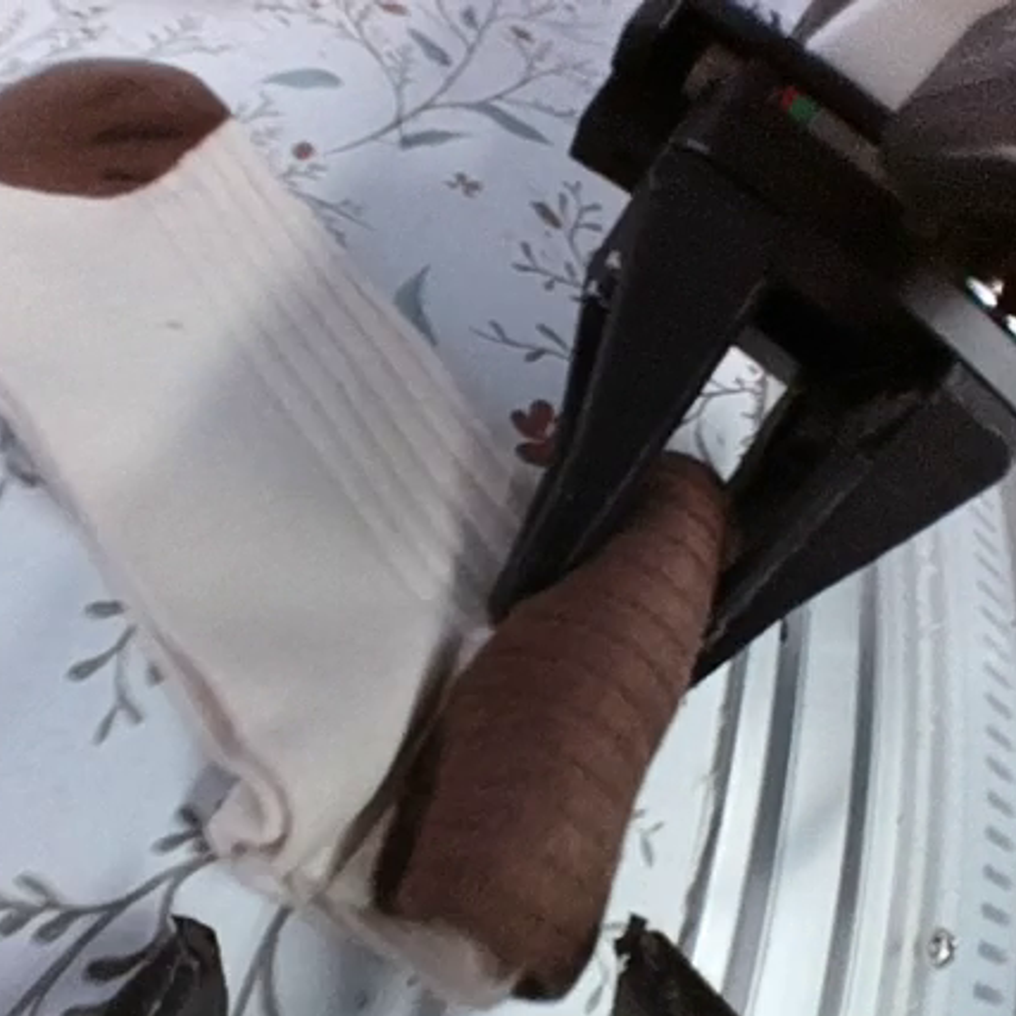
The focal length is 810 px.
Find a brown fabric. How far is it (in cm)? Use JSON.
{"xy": [503, 850], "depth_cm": 9.4}
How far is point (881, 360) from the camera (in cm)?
11.4
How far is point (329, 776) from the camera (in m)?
0.112
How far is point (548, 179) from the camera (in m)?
0.220
